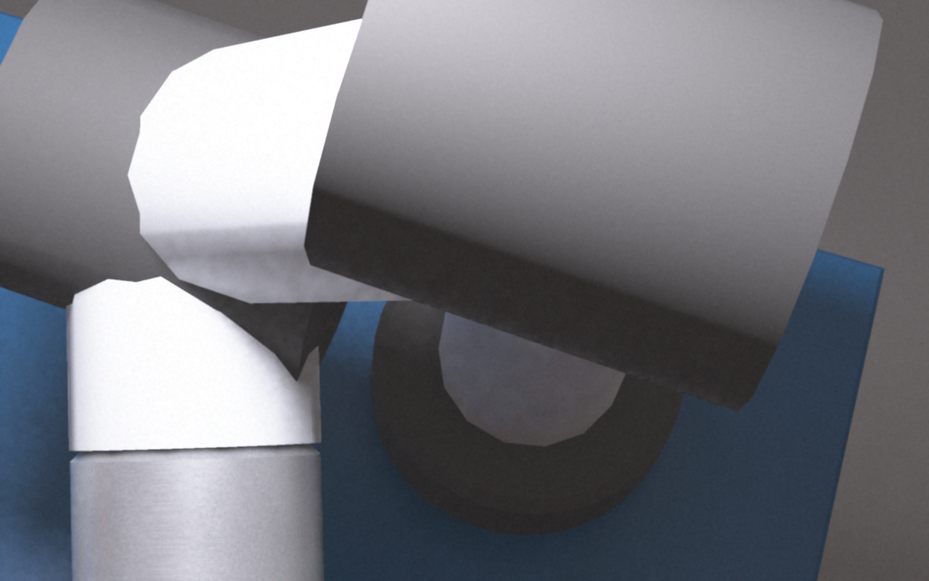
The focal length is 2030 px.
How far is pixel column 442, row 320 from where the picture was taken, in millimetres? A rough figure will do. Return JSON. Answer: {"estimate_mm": 724}
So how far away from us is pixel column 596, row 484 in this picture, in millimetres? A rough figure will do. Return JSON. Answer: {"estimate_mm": 706}
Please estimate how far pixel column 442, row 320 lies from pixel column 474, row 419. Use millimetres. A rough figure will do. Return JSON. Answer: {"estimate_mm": 40}
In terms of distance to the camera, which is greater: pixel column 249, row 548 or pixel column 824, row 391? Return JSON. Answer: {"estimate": "pixel column 824, row 391"}
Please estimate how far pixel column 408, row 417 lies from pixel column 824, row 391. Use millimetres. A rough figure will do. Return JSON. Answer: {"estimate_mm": 164}
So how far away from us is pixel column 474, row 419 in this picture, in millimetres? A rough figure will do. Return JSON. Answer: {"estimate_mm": 706}
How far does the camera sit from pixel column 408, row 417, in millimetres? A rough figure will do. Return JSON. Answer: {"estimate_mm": 710}
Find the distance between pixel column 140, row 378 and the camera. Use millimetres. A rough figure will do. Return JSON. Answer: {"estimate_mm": 506}
